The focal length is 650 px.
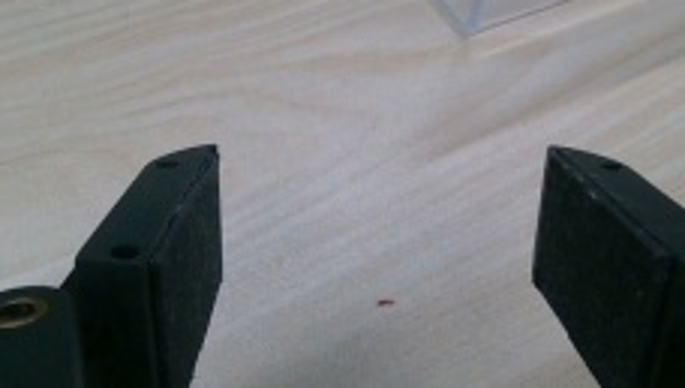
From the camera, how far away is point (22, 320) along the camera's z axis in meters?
0.07

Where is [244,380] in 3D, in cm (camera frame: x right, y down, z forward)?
(-2.0, 3.8, 13.4)

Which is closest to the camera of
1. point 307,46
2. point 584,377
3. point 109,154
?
point 584,377

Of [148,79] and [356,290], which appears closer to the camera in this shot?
[356,290]

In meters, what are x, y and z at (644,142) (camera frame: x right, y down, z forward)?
(0.079, -0.013, 0.171)

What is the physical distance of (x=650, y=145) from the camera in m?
0.17

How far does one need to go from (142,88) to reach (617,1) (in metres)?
0.14

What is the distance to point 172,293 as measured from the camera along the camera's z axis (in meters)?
0.08

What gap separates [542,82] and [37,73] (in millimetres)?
137

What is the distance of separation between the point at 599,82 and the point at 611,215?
10.7 cm

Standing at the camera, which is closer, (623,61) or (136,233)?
(136,233)

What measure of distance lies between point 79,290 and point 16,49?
0.425 feet

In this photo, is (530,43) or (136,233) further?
(530,43)

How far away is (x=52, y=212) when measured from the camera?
0.500 ft

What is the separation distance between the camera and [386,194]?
0.16 m

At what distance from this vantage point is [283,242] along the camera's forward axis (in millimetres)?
151

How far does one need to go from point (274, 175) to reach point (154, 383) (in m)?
0.09

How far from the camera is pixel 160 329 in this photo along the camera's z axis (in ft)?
0.25

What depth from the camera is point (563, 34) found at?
19.0cm

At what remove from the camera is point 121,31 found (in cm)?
18.3

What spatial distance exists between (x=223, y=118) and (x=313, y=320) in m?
0.06

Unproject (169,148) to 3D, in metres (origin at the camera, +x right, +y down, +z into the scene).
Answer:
(-0.043, -0.011, 0.161)

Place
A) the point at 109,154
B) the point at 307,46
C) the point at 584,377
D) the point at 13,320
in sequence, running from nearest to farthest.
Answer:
the point at 13,320 < the point at 584,377 < the point at 109,154 < the point at 307,46
